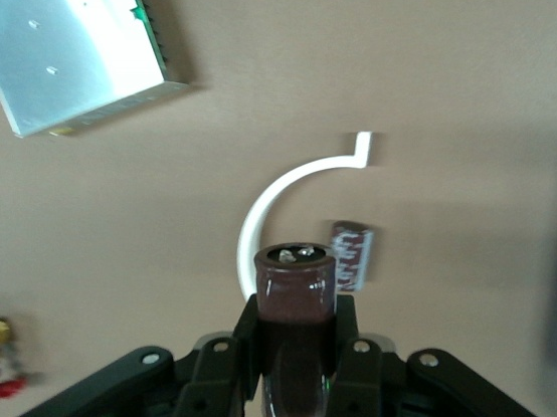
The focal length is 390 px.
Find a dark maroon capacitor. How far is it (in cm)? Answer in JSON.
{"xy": [296, 273], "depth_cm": 13.1}
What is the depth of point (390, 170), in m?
0.29
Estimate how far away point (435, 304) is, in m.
0.31
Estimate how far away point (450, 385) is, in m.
0.10
